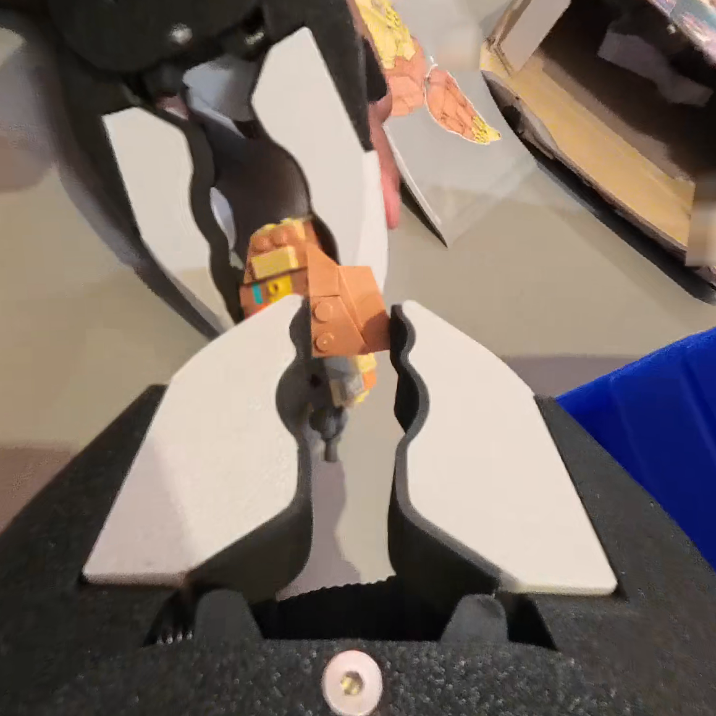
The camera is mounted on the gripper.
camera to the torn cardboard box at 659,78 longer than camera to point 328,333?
yes
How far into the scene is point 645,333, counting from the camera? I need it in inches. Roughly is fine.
13 in
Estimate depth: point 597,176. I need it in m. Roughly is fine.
0.37 m
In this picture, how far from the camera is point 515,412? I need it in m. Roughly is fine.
0.09 m
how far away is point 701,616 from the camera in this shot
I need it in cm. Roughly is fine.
6 cm
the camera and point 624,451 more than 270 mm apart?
no
